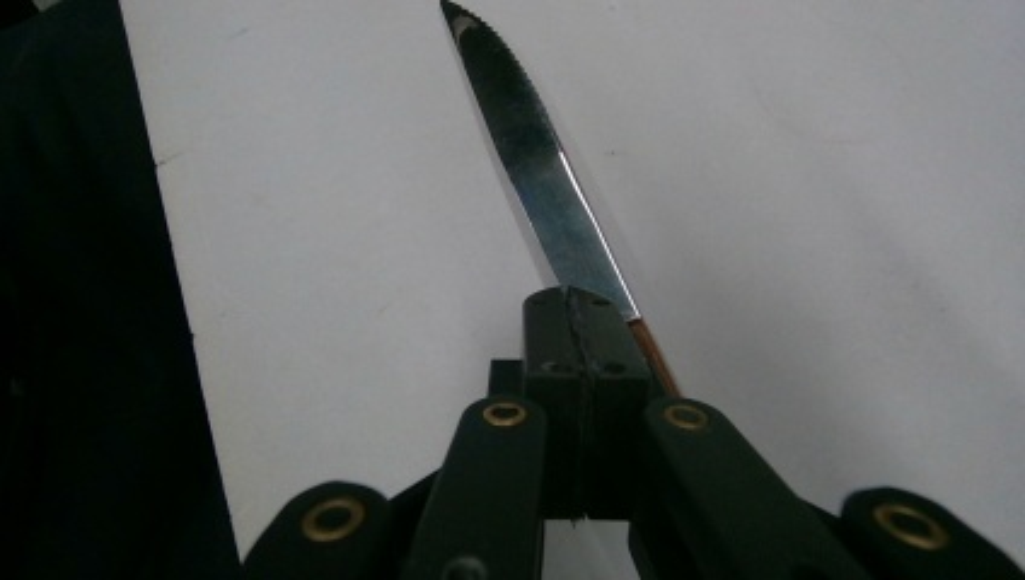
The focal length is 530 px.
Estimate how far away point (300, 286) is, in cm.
12.2
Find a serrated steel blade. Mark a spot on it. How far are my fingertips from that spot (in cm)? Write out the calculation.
Where the fingertips would meet: at (553, 320), depth ≈ 11.2 cm
Serrated steel blade: at (533, 155), depth ≈ 12.8 cm
Ahead = object depth - fingertip depth = 12.8 - 11.2 = 1.6 cm
Right of the fingertips ≈ -0.4 cm
Down from the fingertips ≈ -3.9 cm
Total distance = sqrt(ahead^2 + right^2 + down^2) = sqrt(1.6^2 + (-0.4)^2 + (-3.9)^2) = 4.2 cm
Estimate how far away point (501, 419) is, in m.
0.07
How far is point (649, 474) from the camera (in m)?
0.07
